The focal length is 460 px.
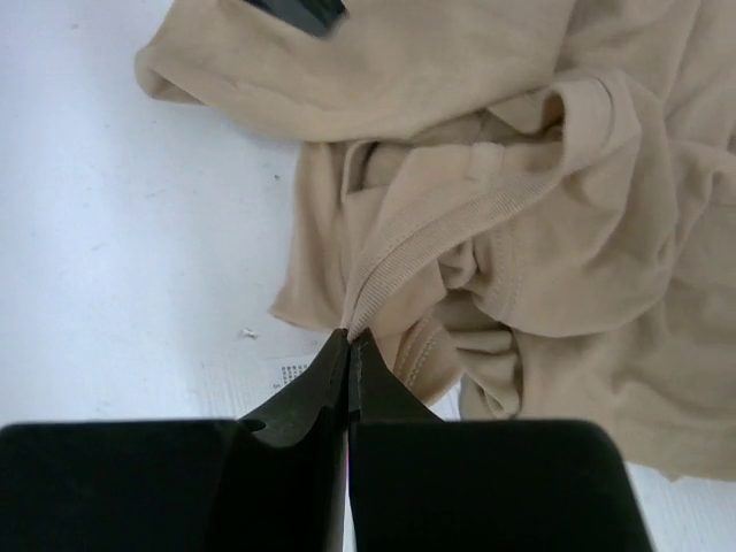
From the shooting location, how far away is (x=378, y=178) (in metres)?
0.23

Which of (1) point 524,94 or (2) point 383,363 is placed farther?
(1) point 524,94

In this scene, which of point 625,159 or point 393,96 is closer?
point 625,159

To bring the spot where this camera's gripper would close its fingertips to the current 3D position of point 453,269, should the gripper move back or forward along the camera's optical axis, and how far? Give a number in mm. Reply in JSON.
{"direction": "forward", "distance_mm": 44}

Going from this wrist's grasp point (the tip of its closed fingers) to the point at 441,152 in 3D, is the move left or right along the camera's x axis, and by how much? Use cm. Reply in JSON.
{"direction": "right", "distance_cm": 3.2}

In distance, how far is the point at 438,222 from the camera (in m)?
0.15

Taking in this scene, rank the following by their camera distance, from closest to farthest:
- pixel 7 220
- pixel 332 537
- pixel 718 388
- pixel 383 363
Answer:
1. pixel 332 537
2. pixel 383 363
3. pixel 718 388
4. pixel 7 220

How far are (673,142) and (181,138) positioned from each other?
10.12 inches

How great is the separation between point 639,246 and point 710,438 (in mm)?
100

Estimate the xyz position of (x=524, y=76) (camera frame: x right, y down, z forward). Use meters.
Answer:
(0.069, -0.091, 0.202)

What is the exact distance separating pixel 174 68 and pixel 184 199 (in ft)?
0.23

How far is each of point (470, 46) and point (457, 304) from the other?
0.394ft

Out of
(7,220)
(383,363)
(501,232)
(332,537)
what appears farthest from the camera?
(7,220)

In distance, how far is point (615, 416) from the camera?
220 millimetres

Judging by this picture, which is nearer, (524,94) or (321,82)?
(524,94)

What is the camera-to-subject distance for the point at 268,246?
0.805 feet

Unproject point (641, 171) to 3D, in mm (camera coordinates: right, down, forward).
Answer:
(124, -49, 206)

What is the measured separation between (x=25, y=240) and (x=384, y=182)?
8.08 inches

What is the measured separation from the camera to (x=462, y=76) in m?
0.21

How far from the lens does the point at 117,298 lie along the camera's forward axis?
24.6 cm

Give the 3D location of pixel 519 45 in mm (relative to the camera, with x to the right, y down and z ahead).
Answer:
(67, -105, 202)

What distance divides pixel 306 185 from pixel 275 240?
3.4cm

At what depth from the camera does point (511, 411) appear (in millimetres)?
219

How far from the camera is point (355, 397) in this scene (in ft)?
0.29

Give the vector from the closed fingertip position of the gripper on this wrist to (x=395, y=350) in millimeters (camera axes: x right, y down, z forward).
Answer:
(14, 5, 7)

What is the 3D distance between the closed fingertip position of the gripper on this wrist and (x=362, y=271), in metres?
0.02

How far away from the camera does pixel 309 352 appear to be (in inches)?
9.27
